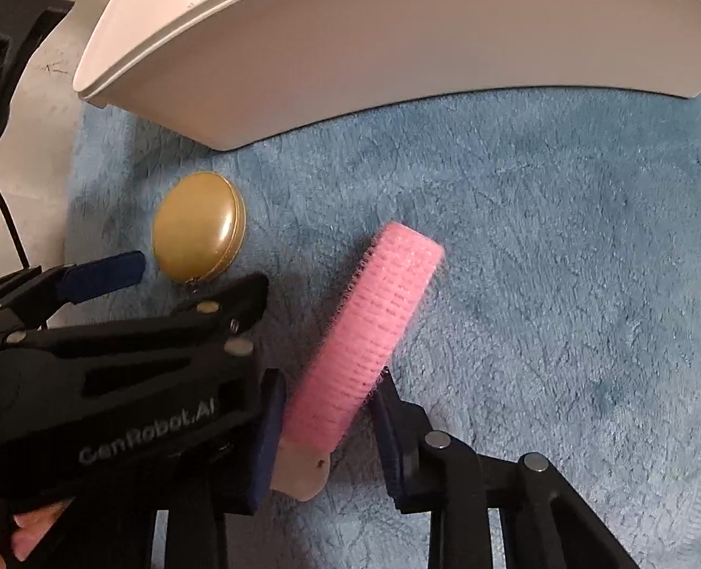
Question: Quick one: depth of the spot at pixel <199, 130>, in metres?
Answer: Looks like 0.106 m.

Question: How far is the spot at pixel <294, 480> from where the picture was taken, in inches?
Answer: Looks like 3.8 in.

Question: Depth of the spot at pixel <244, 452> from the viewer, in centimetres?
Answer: Close to 7.1 cm.

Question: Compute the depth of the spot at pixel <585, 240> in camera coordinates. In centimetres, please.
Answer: I'd estimate 10.0 cm.

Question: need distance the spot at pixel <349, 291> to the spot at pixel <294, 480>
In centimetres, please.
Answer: approx 6.7 cm

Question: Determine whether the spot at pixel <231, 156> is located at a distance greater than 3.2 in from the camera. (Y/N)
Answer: Y

